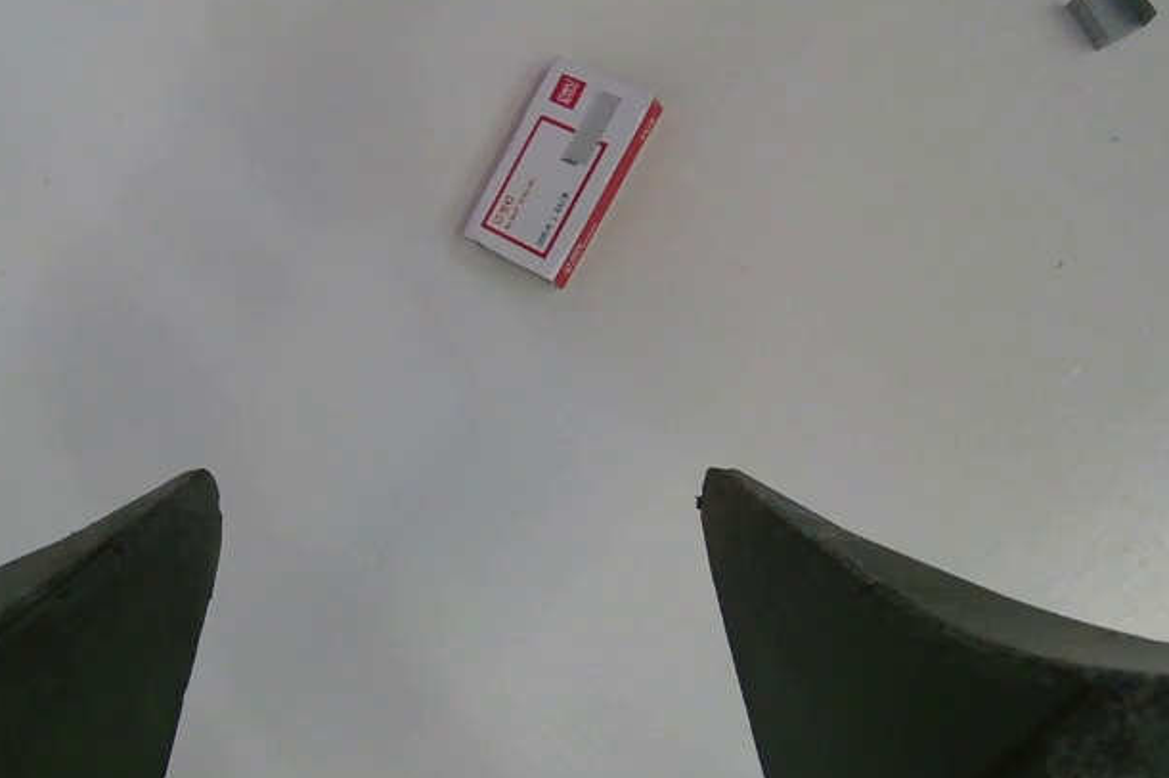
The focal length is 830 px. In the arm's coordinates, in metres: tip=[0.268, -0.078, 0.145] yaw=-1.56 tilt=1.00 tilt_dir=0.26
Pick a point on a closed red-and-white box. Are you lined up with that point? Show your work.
Closed red-and-white box: at (561, 171)
Spot straight below the gripper: (611, 474)
Error right in the picture ~ -0.014 m
Error up in the picture ~ 0.103 m
Picture right, in the arm's axes = (cos(yaw), sin(yaw)) = (cos(-1.56), sin(-1.56)) = (0.011, -1.000)
Picture up, in the arm's axes = (-sin(yaw), cos(yaw)) = (1.000, 0.011)
Move = error right * picture right + error up * picture up = -0.014 * (0.011, -1.000) + 0.103 * (1.000, 0.011) = (0.103, 0.015) m
Target = tip + move = (0.268, -0.078) + (0.103, 0.015) = (0.371, -0.063) m
Distance to move = sqrt(0.103**2 + 0.015**2) = 0.104 m
Lined up (within 0.02 m)? 0.104 >= 0.02, so no
